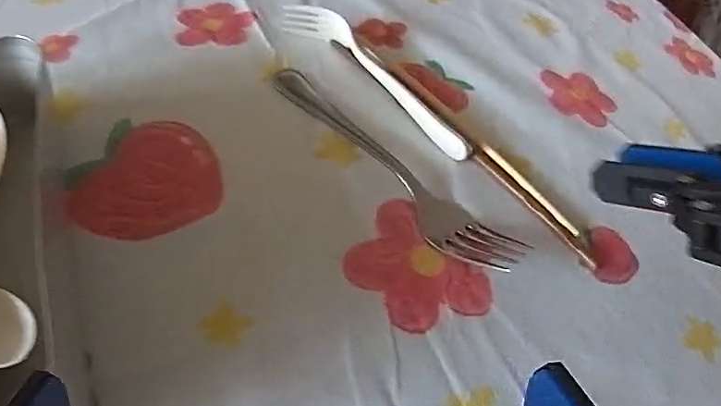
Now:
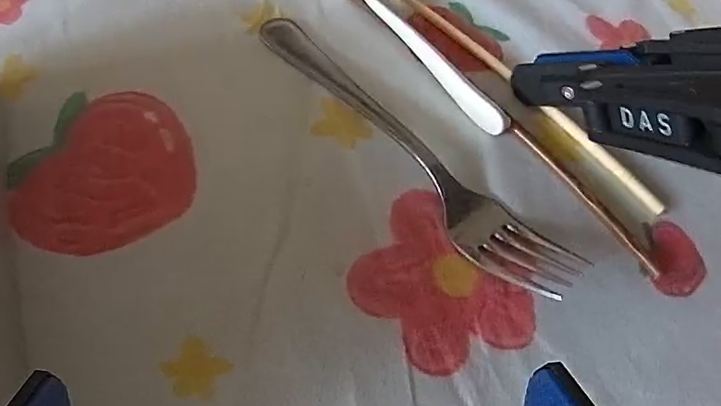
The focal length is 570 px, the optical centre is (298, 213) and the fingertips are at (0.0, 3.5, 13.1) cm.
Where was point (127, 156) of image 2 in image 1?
[167, 169]
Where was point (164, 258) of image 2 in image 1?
[198, 244]
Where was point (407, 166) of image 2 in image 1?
[390, 181]
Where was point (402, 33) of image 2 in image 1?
[387, 84]
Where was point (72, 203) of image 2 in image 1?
[122, 202]
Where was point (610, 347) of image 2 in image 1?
[557, 319]
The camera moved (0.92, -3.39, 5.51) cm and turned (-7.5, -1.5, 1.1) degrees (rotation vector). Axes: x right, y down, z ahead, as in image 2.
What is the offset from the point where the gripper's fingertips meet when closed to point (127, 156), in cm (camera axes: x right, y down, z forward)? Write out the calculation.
Same point in image 1: (167, 169)
Lens distortion: small
Without the rotation = (167, 169) rotated by (7.5, 1.5, -1.1) degrees = (179, 96)
Shift in y = 96 - 156 = -60 px
Pixels from centre = 96 - 213 = -117 px
Depth = (focal length · move down - pixels from centre · move ahead) / shift = (570 · (-3.39) - (-117) · 5.51) / (-60) = (-1932.3 - (-644.67)) / (-60) = -1287.63 / (-60) = 21.5 cm
Right of the camera ≈ -6.7 cm
Down from the camera ≈ -2.2 cm
From the fingertips = (right, down, depth) - fingertips = (-6.7, -2.2, 21.5) - (0.0, 3.5, 13.1) = (-6.7, -5.7, 8.4) cm
Between the fingers? no
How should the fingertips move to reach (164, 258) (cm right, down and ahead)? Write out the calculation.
Same point in image 1: (198, 244)
Lens distortion: small
Without the rotation = (198, 244) rotated by (7.5, 1.5, -1.1) degrees = (213, 171)
Shift in y = 171 - 258 = -87 px
Pixels from centre = 171 - 213 = -42 px
Depth = (focal length · move down - pixels from centre · move ahead) / shift = (570 · (-3.39) - (-42) · 5.51) / (-87) = (-1932.3 - (-231.42)) / (-87) = -1700.88 / (-87) = 19.6 cm
Right of the camera = (x - centre x) · depth / focal length = (164 - 298) · 19.6 / 570 = -4.6 cm
Down from the camera = (y - centre y) · depth / focal length = (258 - 213) · 19.6 / 570 = 1.5 cm
From the fingertips = (right, down, depth) - fingertips = (-4.6, 1.5, 19.6) - (0.0, 3.5, 13.1) = (-4.6, -2.0, 6.5) cm
Between the fingers? no
